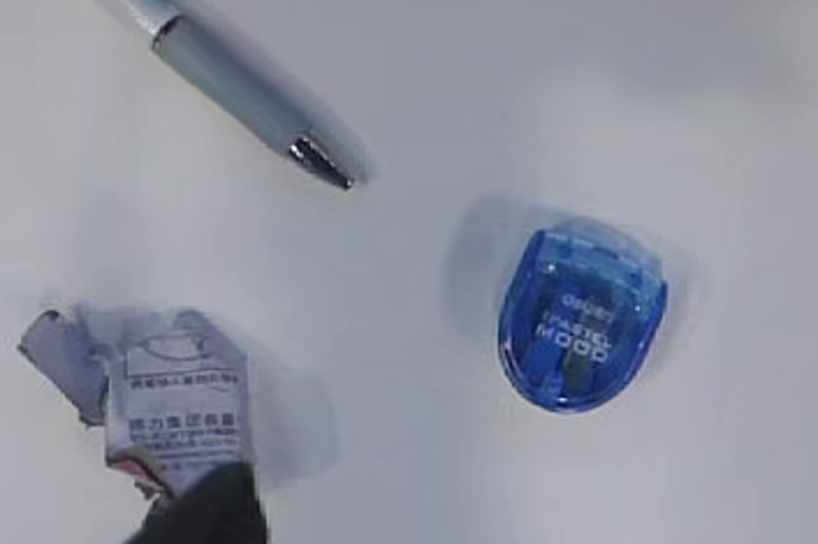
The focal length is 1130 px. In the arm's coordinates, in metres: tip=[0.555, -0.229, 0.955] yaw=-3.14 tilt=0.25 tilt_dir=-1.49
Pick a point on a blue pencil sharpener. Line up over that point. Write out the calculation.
Blue pencil sharpener: at (580, 318)
Where the gripper would land: (549, 245)
Gap right in the picture: about 0.007 m
Gap up in the picture: about -0.016 m
Picture right, in the arm's axes = (cos(yaw), sin(yaw)) = (cos(-3.14), sin(-3.14)) = (-1.000, -0.002)
Picture up, in the arm's axes = (-sin(yaw), cos(yaw)) = (0.002, -1.000)
Move = gap right * picture right + gap up * picture up = 0.007 * (-1.000, -0.002) + (-0.016) * (0.002, -1.000) = (-0.007, 0.016) m
New position = tip + move = (0.555, -0.229) + (-0.007, 0.016) = (0.548, -0.213) m
Distance to move = sqrt((-0.007)^2 + 0.016^2) = 0.017 m
Lined up before the move (within 0.02 m)? 0.017 < 0.02, so yes
